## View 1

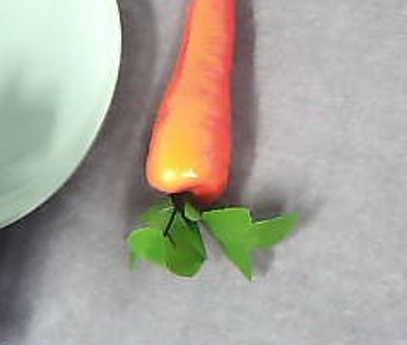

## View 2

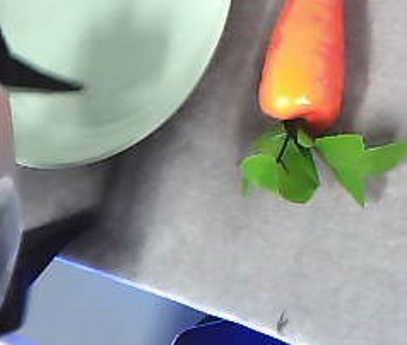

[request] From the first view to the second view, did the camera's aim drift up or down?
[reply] Down
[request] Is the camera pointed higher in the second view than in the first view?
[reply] No
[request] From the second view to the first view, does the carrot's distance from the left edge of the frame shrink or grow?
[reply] Shrink
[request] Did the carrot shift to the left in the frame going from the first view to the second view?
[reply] No
